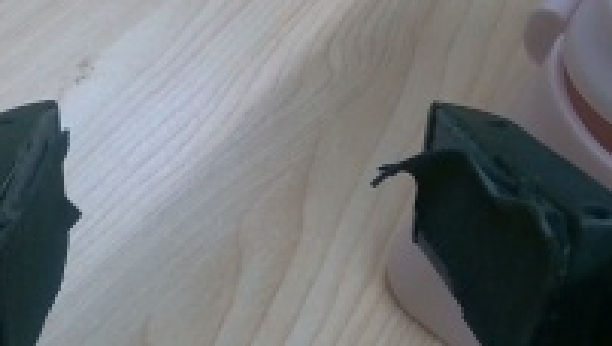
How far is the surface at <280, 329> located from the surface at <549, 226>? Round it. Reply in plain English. Straight-line distance, the surface at <280, 329> to the surface at <549, 226>: 18 cm.
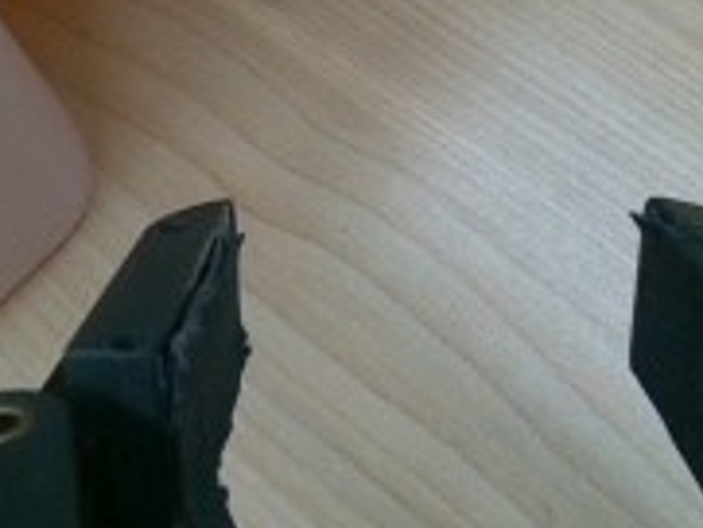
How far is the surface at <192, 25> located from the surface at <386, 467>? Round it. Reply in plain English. Straight-line distance, the surface at <192, 25> to the surface at <386, 467>: 12 cm.
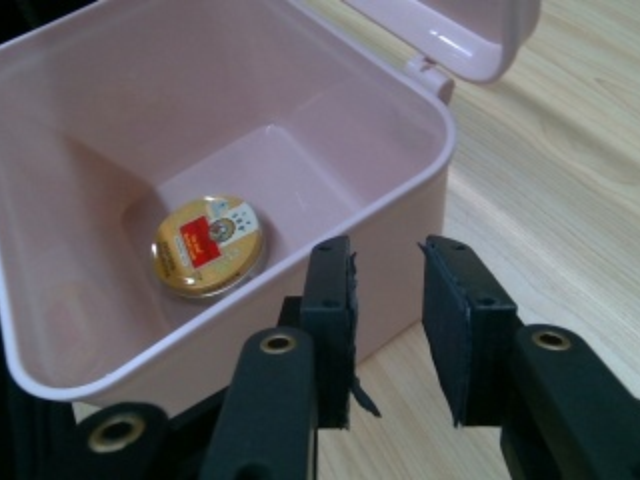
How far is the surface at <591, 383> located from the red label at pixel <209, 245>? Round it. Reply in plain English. Straight-line distance, the surface at <591, 383> to the red label at pixel <209, 245>: 23 cm.
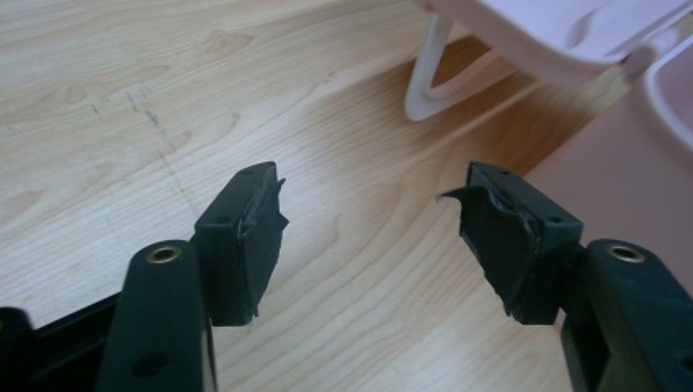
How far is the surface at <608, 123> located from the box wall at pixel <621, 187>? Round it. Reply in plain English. Straight-line distance, the surface at <608, 123> to the box wall at pixel <621, 187>: 3 cm.
